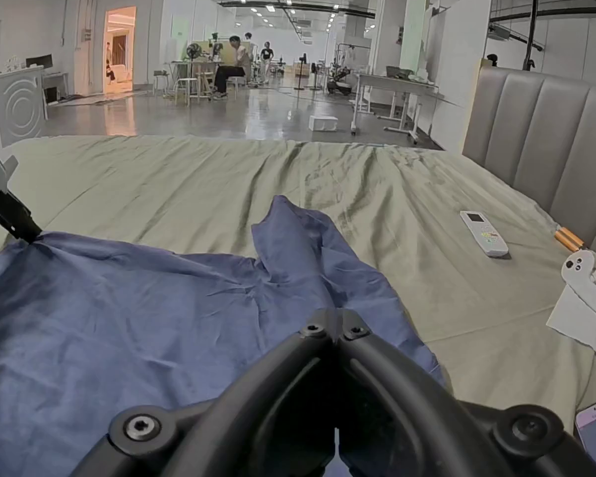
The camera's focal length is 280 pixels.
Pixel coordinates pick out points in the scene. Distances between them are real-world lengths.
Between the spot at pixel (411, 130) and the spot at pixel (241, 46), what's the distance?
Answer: around 3.54 meters
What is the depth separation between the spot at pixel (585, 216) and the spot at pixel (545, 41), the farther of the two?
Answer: around 4.06 meters
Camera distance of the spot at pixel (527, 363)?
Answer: around 0.23 meters
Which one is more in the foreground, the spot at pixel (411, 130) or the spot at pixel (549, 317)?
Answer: the spot at pixel (549, 317)
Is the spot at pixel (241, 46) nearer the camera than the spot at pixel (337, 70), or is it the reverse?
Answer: the spot at pixel (241, 46)
